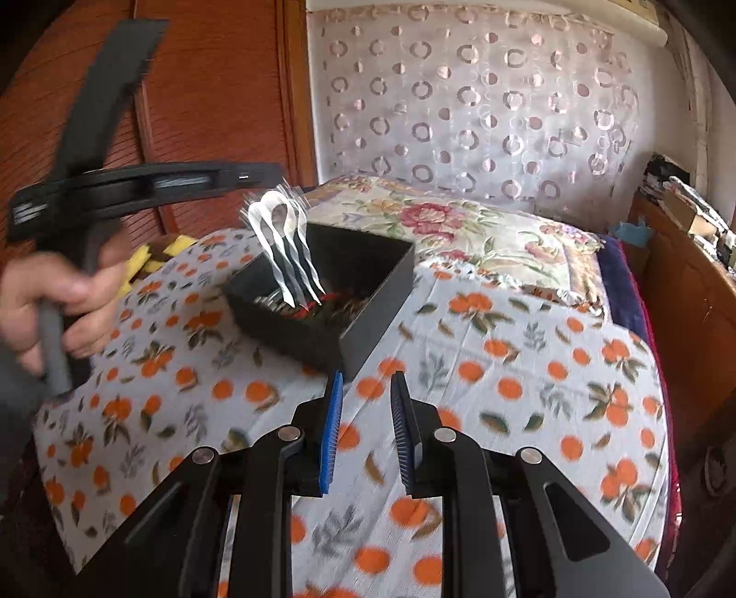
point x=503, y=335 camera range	0.23 meters
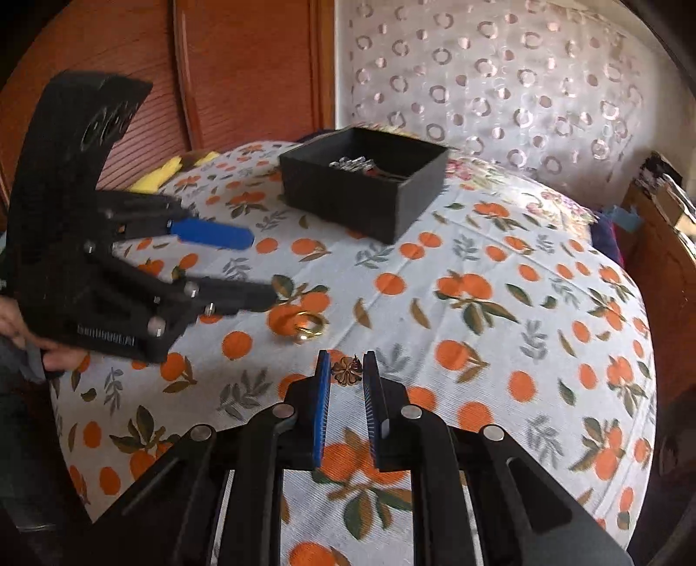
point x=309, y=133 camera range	1.20 meters
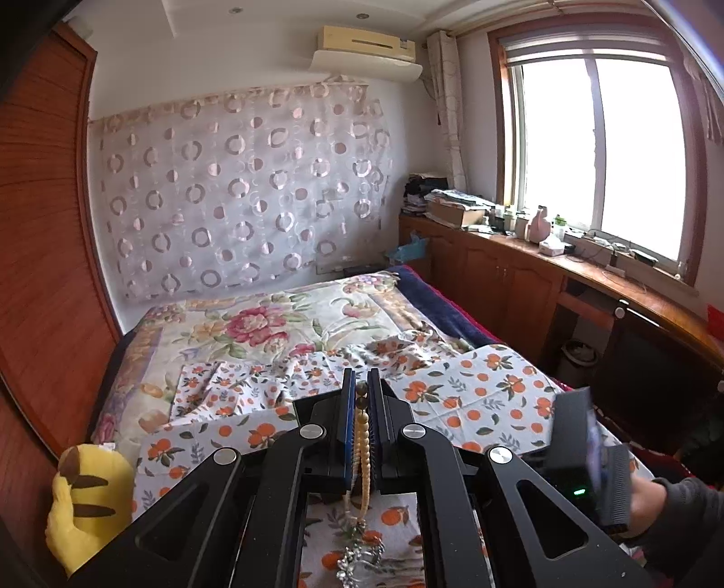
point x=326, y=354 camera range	0.93 meters
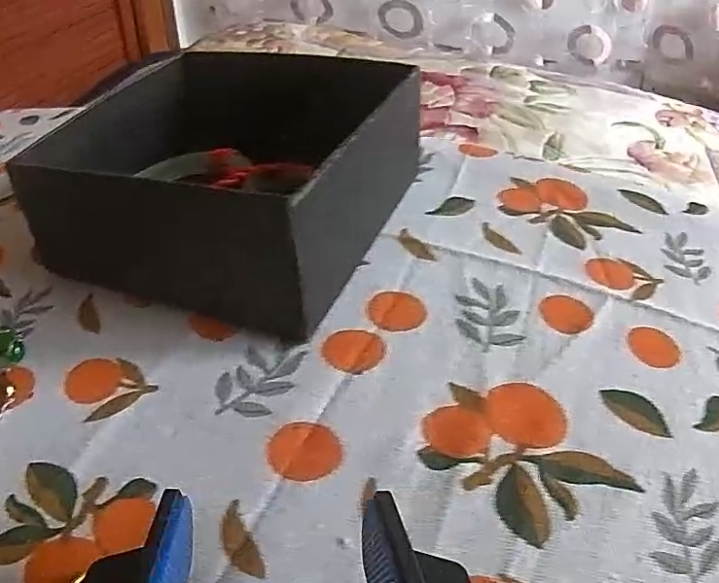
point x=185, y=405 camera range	0.18 meters
